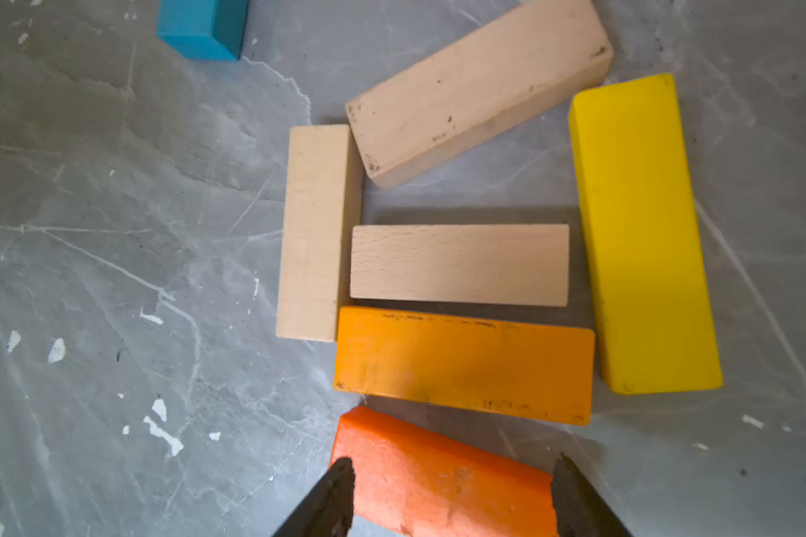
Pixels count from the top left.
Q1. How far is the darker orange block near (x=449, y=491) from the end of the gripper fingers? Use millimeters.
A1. 17 millimeters

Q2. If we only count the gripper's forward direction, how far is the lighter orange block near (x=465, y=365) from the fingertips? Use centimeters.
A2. 2.8 centimeters

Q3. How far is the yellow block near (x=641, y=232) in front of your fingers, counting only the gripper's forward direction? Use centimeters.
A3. 3.7 centimeters

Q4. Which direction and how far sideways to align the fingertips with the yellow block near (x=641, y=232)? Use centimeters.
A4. Right 6.0 centimeters

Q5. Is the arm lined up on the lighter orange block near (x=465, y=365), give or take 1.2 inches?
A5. Yes

